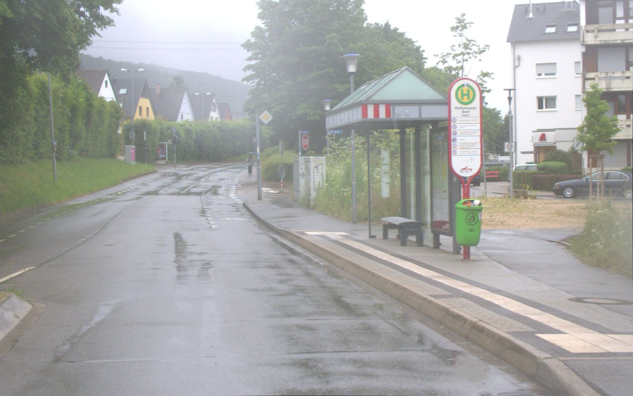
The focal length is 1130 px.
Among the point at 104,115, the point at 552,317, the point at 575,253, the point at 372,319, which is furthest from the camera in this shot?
the point at 104,115

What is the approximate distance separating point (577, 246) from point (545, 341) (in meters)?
12.4

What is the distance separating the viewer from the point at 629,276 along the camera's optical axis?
16084 millimetres

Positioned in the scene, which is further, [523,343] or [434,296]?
[434,296]

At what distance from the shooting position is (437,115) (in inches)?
745

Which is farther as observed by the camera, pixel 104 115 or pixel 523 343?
pixel 104 115

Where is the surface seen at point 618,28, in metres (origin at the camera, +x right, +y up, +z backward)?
(17.29, 9.30, -64.14)

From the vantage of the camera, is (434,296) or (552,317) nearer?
(552,317)

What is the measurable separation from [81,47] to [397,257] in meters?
21.9

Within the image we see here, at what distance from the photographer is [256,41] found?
69790mm

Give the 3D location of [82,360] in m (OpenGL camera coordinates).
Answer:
(-1.91, -1.36, -9.31)

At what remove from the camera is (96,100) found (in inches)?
3060

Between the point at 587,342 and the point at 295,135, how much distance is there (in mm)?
61647

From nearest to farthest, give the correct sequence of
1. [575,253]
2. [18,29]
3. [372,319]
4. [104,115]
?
[372,319], [575,253], [18,29], [104,115]

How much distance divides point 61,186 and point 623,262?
38003 millimetres

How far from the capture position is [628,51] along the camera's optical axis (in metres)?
64.9

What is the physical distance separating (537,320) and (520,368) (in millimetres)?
1684

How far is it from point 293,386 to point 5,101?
2946 cm

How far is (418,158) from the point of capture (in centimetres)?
2309

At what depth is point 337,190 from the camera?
34.9m

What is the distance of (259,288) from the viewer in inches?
579

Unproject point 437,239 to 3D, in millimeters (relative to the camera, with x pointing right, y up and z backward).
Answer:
(2292, -844, -20971)

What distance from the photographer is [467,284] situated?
45.4 feet
